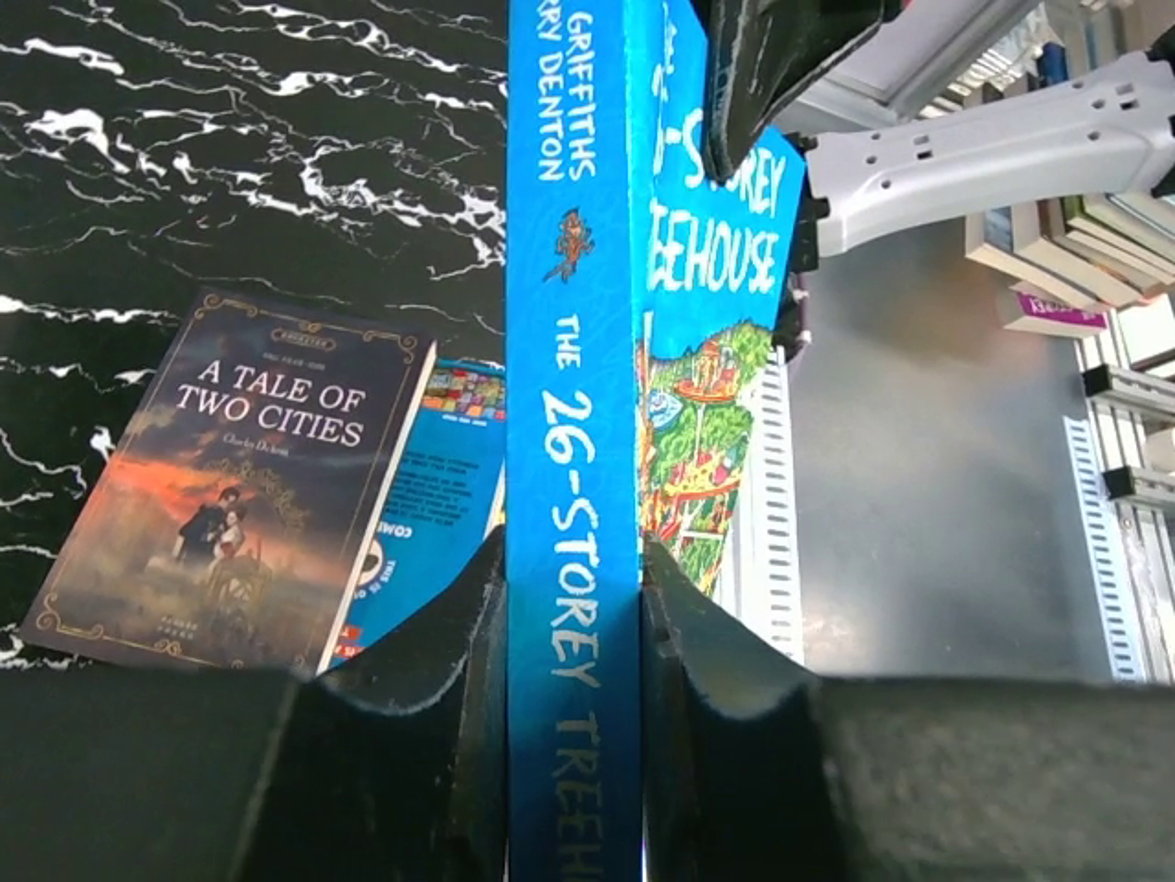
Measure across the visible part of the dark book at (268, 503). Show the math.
True size ≈ 14.6 cm
Opposite edges: (117, 450), (370, 539)
Apparent size = sqrt((370 - 117)^2 + (539 - 450)^2) = 268 px
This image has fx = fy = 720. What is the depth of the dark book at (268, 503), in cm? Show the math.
Depth = focal length * true size / apparent size = 720 * 14.6 / 268 = 39.2 cm
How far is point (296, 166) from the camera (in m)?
0.484
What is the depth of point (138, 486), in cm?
37.0
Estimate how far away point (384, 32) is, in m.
0.542
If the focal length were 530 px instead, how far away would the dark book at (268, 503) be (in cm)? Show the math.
Depth = focal length * true size / apparent size = 530 * 14.6 / 268 = 28.9 cm
